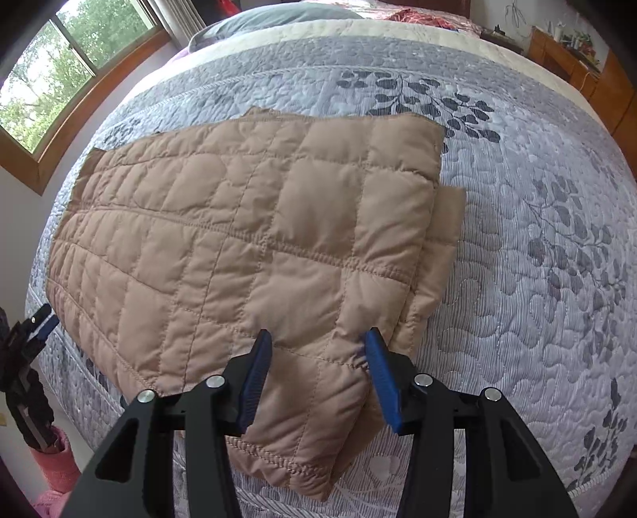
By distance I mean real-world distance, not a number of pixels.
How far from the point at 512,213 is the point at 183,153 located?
0.990 feet

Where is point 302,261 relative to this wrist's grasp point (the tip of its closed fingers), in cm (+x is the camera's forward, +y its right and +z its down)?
(0.4, -1.0, -4.2)

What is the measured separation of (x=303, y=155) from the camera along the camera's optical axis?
0.152m

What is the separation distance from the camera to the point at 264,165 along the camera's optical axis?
157mm

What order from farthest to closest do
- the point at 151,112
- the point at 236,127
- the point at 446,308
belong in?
the point at 151,112 → the point at 236,127 → the point at 446,308

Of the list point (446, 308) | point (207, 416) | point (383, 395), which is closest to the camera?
point (207, 416)

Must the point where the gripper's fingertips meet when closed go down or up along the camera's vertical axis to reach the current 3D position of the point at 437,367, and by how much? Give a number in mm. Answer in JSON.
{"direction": "down", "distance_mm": 27}

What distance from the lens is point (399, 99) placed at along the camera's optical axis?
21.8cm

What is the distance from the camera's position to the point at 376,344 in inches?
3.97

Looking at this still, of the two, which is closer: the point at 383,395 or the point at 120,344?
the point at 383,395

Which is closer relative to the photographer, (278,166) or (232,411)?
(232,411)

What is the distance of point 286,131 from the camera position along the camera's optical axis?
0.165 m

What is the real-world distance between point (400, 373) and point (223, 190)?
0.509 feet

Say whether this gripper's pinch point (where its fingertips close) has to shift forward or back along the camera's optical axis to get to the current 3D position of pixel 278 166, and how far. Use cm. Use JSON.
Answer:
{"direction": "forward", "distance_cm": 2.4}

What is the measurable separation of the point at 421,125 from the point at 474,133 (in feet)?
0.418

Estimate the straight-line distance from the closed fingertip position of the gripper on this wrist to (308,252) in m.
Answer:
0.047

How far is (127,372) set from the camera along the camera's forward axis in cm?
12.9

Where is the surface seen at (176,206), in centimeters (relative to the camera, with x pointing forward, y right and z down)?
(16.2, -11.0, -5.0)

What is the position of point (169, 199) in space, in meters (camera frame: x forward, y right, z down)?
(0.167, -0.121, -0.058)

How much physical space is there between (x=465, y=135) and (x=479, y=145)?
1.8cm

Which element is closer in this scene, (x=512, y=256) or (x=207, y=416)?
(x=207, y=416)

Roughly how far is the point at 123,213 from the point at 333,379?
0.233 m

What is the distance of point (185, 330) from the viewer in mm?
132

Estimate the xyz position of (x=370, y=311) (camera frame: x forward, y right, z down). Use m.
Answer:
(0.115, 0.025, 0.019)

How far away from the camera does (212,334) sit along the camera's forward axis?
0.129 meters

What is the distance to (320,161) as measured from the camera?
147mm

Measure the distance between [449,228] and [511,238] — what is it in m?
0.084
